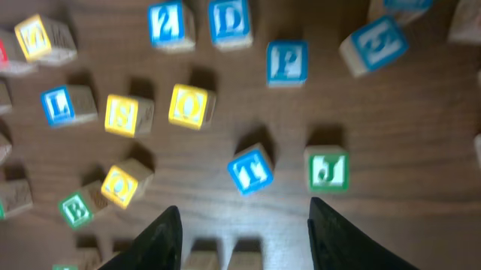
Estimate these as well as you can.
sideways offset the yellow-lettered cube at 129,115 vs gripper Left 9.5 centimeters.
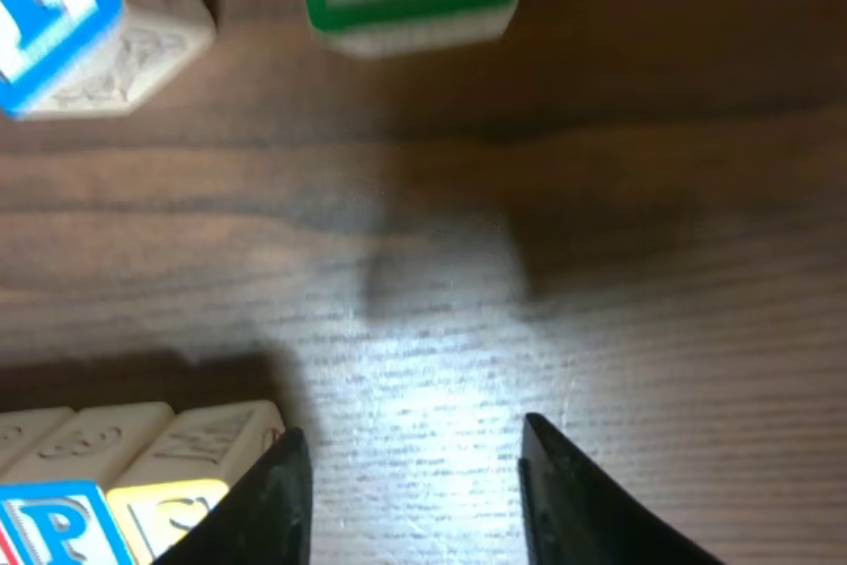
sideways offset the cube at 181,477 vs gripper Left 4.6 centimeters.
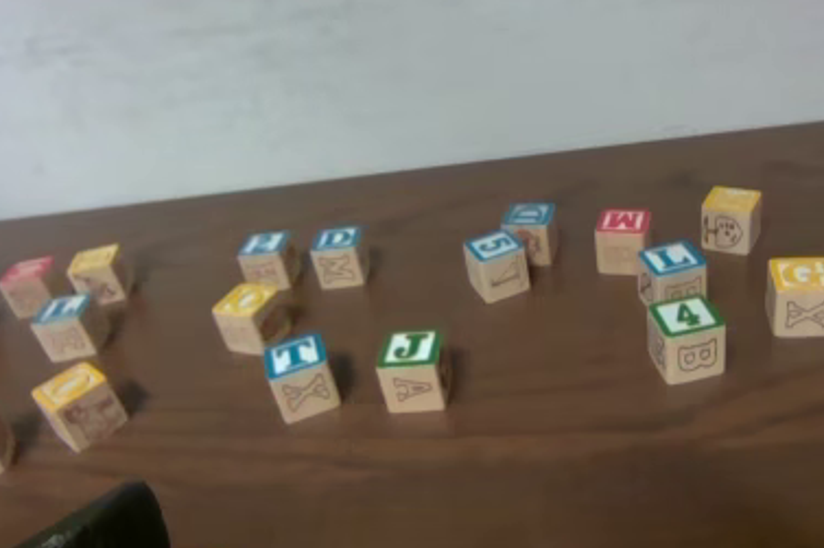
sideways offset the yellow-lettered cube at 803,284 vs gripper Right 15.0 centimeters.
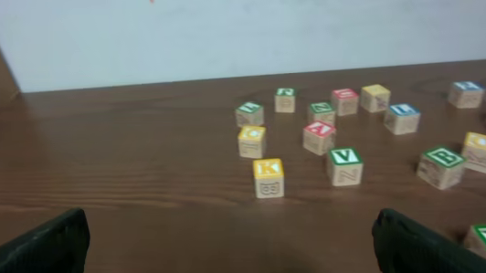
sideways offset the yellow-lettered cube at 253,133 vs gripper Right 3.3 centimeters.
